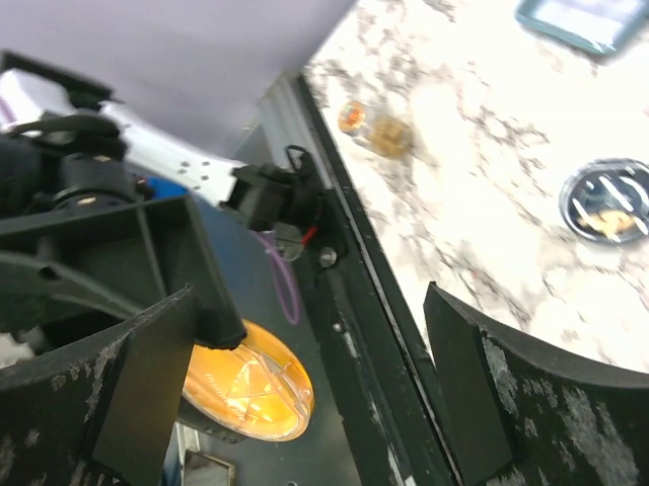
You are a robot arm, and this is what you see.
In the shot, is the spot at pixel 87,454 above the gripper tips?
No.
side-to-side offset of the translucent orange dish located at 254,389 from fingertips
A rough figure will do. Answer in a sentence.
Seen from the wrist camera, the translucent orange dish located at 254,389 is offset from the fingertips by 0.03 metres to the left.
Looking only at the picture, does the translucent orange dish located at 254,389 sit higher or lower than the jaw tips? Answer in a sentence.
The translucent orange dish located at 254,389 is lower in the picture.
